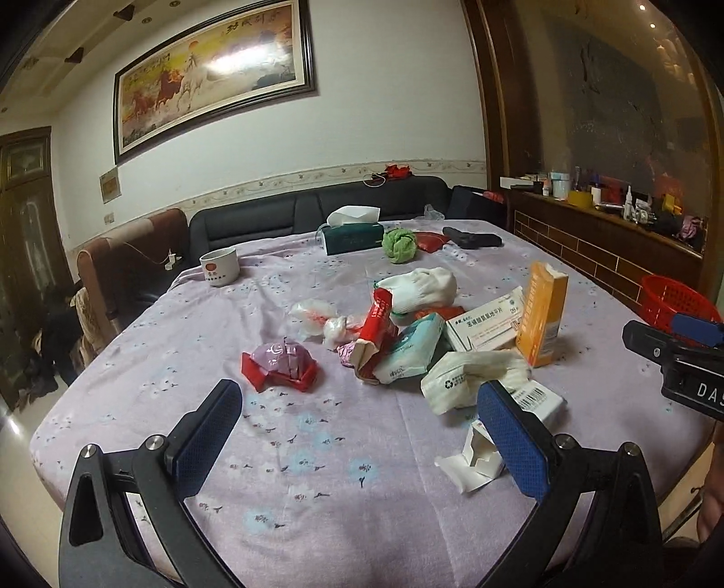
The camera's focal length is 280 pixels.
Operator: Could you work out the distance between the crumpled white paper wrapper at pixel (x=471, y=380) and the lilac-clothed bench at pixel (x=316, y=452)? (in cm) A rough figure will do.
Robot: about 14 centimeters
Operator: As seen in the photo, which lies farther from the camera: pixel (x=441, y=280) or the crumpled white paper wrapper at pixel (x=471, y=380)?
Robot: pixel (x=441, y=280)
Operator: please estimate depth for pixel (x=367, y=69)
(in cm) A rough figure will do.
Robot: about 143 centimeters
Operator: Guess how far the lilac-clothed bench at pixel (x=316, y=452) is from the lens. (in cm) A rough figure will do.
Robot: about 19 centimeters
